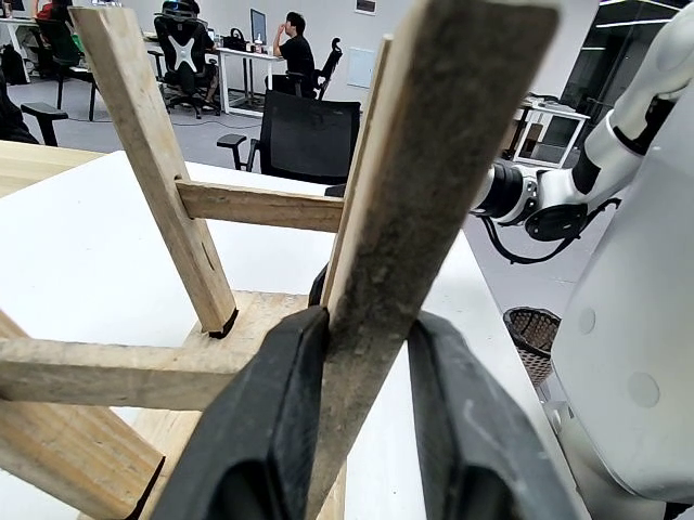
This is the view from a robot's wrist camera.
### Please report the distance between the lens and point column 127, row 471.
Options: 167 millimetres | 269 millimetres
167 millimetres

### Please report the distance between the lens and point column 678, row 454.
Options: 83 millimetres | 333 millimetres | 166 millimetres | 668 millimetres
166 millimetres

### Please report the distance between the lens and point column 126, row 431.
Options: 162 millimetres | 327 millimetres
162 millimetres

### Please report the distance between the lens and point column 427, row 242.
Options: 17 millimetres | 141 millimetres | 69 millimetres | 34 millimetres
69 millimetres

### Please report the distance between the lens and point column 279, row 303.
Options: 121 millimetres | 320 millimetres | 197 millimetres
320 millimetres

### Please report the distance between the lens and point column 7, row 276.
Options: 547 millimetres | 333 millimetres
333 millimetres

